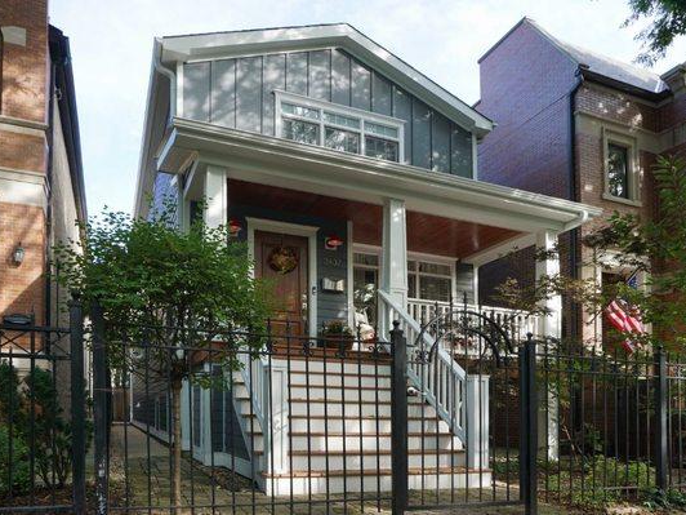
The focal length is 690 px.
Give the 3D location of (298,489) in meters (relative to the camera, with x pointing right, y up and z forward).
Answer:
(-0.43, -2.25, 6.65)

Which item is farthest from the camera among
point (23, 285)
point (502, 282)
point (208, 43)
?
point (502, 282)

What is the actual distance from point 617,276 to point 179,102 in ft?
29.2

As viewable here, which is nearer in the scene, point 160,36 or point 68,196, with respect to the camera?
point 160,36

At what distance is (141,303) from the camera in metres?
5.48

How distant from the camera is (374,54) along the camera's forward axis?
1240cm

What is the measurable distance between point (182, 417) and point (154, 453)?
0.79 meters

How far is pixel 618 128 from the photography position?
14.4 meters

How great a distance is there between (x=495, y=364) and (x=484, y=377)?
1526 millimetres

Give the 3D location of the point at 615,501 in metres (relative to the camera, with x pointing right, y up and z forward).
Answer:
(2.69, -2.41, 6.80)

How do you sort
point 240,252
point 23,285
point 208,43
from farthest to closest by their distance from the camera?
point 208,43 → point 23,285 → point 240,252

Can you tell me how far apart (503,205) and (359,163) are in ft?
8.91

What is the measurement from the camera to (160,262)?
5609mm

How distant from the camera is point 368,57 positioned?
12.5 metres

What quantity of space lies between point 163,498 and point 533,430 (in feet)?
10.9

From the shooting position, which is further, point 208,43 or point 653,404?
point 208,43

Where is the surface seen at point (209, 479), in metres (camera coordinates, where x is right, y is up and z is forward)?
(-1.43, -2.37, 7.33)

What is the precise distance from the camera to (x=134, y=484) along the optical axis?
22.1ft

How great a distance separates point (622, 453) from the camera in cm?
1085

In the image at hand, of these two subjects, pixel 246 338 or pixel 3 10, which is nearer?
pixel 246 338

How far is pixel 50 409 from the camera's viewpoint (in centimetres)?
571

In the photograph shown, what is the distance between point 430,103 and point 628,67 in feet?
22.9

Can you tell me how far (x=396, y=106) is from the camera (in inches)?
502
